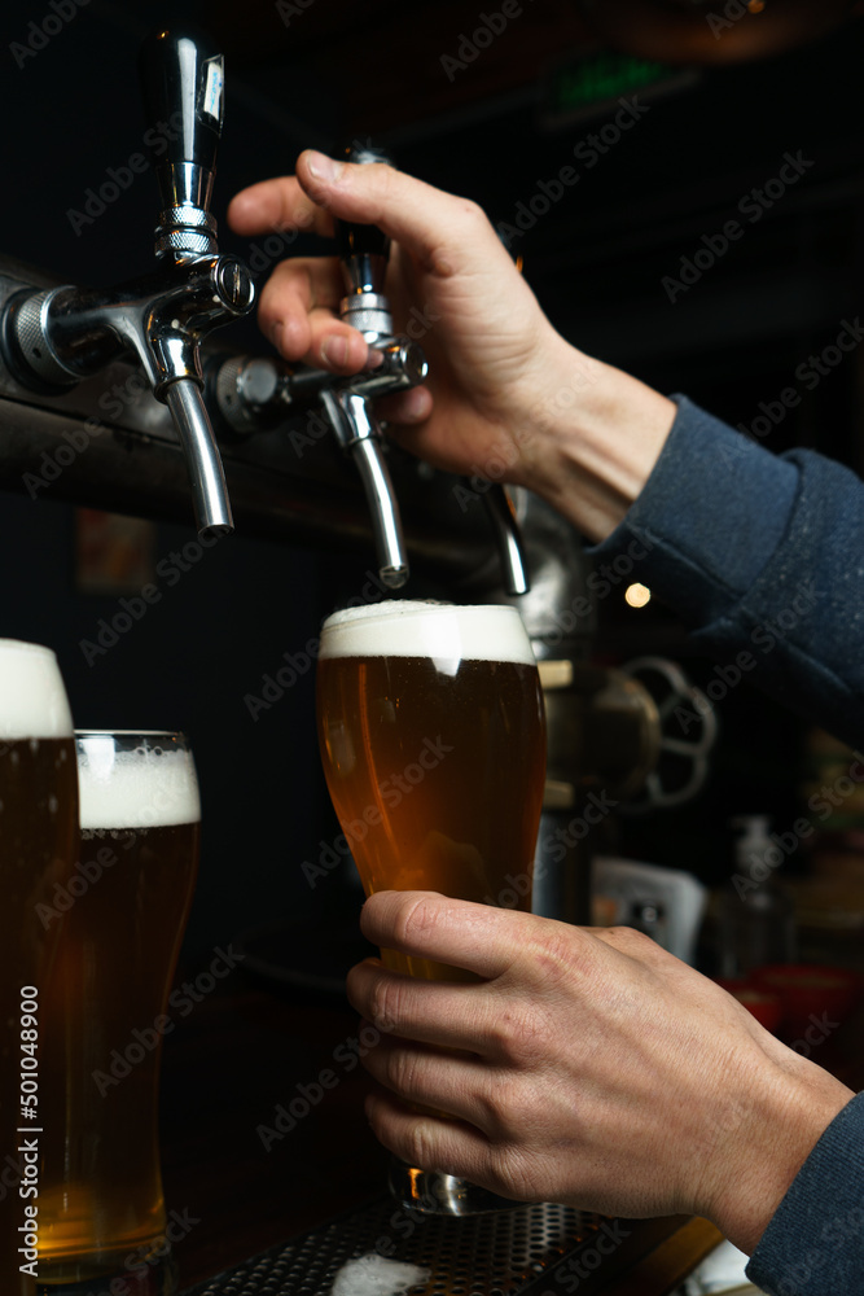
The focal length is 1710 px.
Query: I want to know how far the beer glass at pixel x=437, y=778 is from the camera. Use millimetres.
Result: 640
Query: I want to know how far the amber beer at pixel x=117, y=1002 is from the camera. Use millimetres.
Result: 604
Query: I want to know how far the surface at x=238, y=443 is from the camera. Use millimetres.
Result: 752
Query: I want to know how far the surface at x=365, y=719 is from the camera. Use millimetres.
Result: 640
Query: I want to know how far the surface at x=553, y=450 is from the camera. Use millimetres.
Result: 906
